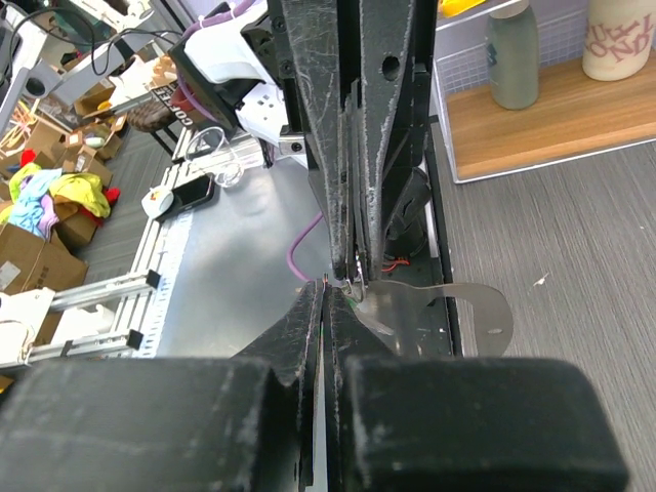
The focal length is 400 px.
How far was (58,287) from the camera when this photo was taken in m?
2.089

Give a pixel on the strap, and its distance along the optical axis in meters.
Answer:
(451, 308), 0.495 meters

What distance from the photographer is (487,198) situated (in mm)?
555

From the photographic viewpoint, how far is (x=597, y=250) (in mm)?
459

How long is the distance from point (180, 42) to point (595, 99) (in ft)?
1.804

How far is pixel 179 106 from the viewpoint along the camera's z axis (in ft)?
2.698

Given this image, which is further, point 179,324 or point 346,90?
point 179,324

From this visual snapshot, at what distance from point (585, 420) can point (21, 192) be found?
9.902ft

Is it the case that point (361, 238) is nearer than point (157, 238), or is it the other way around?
point (361, 238)

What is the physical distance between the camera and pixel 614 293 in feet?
1.406

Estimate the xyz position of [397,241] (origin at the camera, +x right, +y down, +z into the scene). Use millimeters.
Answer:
(86, -5, 509)

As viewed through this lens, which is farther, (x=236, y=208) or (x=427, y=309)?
(x=236, y=208)

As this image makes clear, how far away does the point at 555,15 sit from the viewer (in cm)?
56.5

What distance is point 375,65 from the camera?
0.151 metres

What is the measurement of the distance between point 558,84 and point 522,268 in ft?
1.010

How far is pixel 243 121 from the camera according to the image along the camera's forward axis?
1.684 feet

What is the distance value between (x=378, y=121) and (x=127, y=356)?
66.5 centimetres

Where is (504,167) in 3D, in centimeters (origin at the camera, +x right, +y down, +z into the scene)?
(24.6, -11.0, 56.1)
